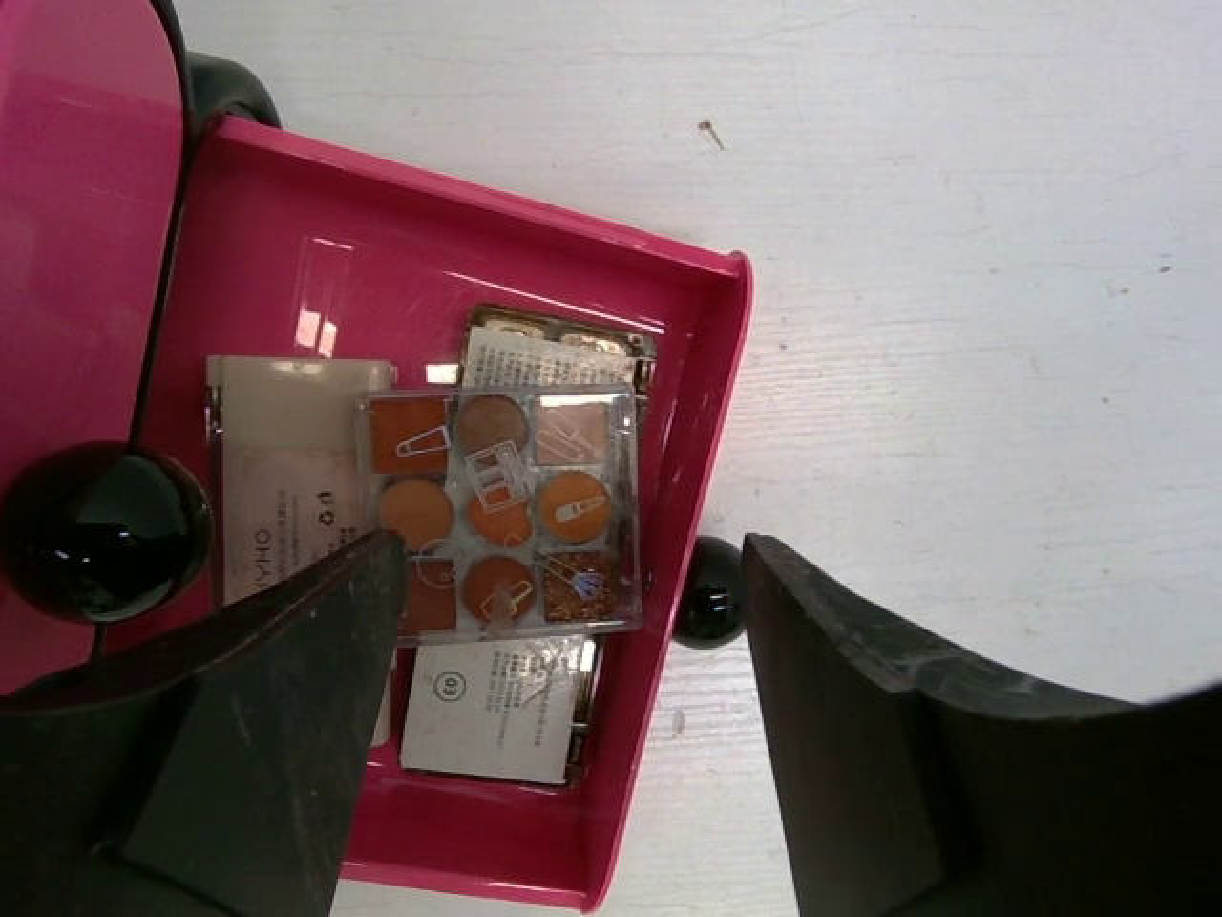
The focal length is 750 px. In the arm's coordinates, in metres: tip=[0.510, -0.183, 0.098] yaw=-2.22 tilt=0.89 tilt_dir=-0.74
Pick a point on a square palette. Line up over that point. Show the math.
Square palette: pixel (501, 512)
Spot straight below the gripper: (557, 528)
Error right in the picture ≈ -0.015 m
Error up in the picture ≈ 0.005 m
Picture right, in the arm's axes = (cos(yaw), sin(yaw)) = (cos(-2.22), sin(-2.22)) = (-0.605, -0.797)
Picture up, in the arm's axes = (-sin(yaw), cos(yaw)) = (0.797, -0.605)
Move = error right × picture right + error up × picture up = -0.015 × (-0.605, -0.797) + 0.005 × (0.797, -0.605) = (0.013, 0.009) m
New position = tip + move = (0.510, -0.183) + (0.013, 0.009) = (0.523, -0.174) m
Length of the move = √(0.013² + 0.009²) = 0.016 m
Lined up before the move (within 0.02 m)? 0.016 < 0.02, so yes
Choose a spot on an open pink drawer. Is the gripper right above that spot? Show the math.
Open pink drawer: pixel (480, 251)
Spot straight below the gripper: (557, 528)
Error right in the picture ≈ -0.022 m
Error up in the picture ≈ 0.076 m
Picture right, in the arm's axes = (cos(yaw), sin(yaw)) = (cos(-2.22), sin(-2.22)) = (-0.605, -0.797)
Picture up, in the arm's axes = (-sin(yaw), cos(yaw)) = (0.797, -0.605)
Move = error right × picture right + error up × picture up = -0.022 × (-0.605, -0.797) + 0.076 × (0.797, -0.605) = (0.074, -0.028) m
New position = tip + move = (0.510, -0.183) + (0.074, -0.028) = (0.584, -0.211) m
Length of the move = √(0.074² + (-0.028)²) = 0.079 m
Lined up (within 0.02 m)? 0.079 ≥ 0.02, so no
